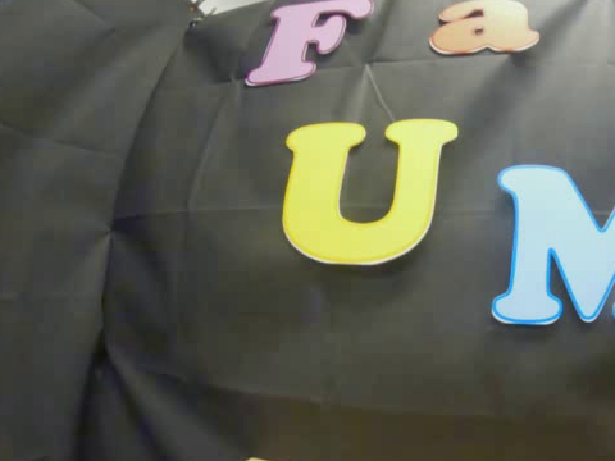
How far is the spot at (322, 348) to the spot at (222, 434) in inches? Tell me briefly. roughly 13.2 in
Estimate depth: the spot at (222, 434). [inches] Answer in a sentence. The depth is 31.0 in.
Say the depth of the spot at (322, 348). [inches] Answer in a sentence. It's 29.1 in away.
